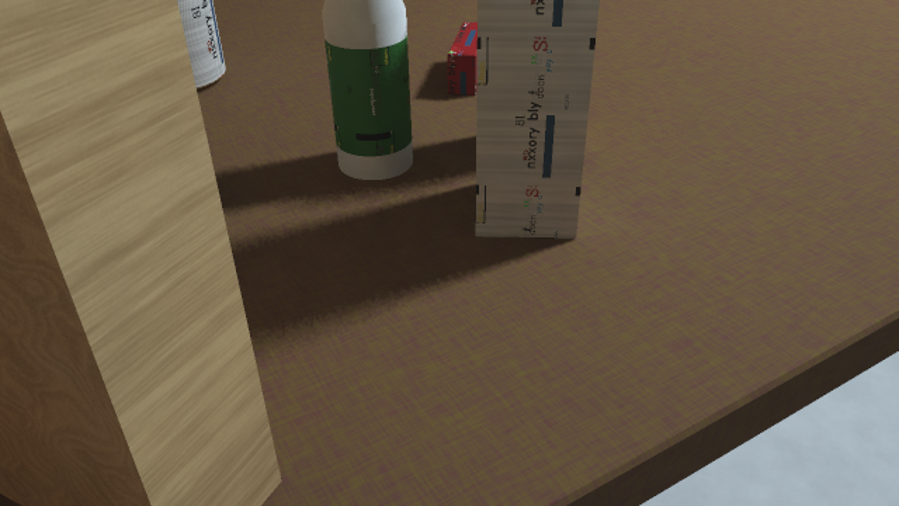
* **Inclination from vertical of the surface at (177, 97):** 0°
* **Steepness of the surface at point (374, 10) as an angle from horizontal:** 70°
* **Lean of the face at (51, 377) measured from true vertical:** 0°
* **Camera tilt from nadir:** 55°
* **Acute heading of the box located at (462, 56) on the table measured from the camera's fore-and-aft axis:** 10°
